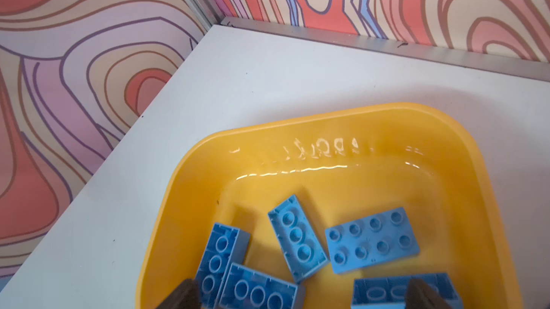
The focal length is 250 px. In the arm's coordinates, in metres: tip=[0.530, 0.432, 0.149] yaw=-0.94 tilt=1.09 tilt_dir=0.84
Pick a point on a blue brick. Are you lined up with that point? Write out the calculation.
Blue brick: pixel (261, 297)
Where the gripper would land if it went straight down: (345, 306)
Offset right in the picture ≈ -0.072 m
Offset up in the picture ≈ 0.009 m
Picture right, in the arm's axes = (cos(yaw), sin(yaw)) = (cos(-0.94), sin(-0.94)) = (0.590, -0.808)
Picture up, in the arm's axes = (-sin(yaw), cos(yaw)) = (0.808, 0.590)
Move = offset right · picture right + offset up · picture up = -0.072 · (0.590, -0.808) + 0.009 · (0.808, 0.590) = (-0.035, 0.063) m
Goal = tip + move = (0.530, 0.432) + (-0.035, 0.063) = (0.495, 0.495) m
Distance to move = √((-0.035)² + 0.063²) = 0.072 m
Lined up (within 0.02 m)? 0.072 ≥ 0.02, so no
